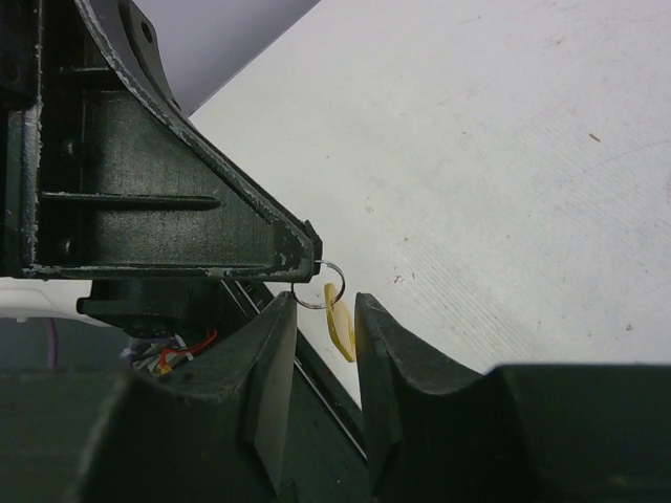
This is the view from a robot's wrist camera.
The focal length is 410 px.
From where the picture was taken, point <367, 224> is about 439 millimeters away.
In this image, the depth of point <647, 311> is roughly 343 millimeters.
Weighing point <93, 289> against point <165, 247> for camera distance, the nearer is point <165, 247>.
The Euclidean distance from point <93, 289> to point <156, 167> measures 246 millimeters.
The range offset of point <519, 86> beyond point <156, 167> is 314 millimeters.
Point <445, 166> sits 436 millimeters from the camera.
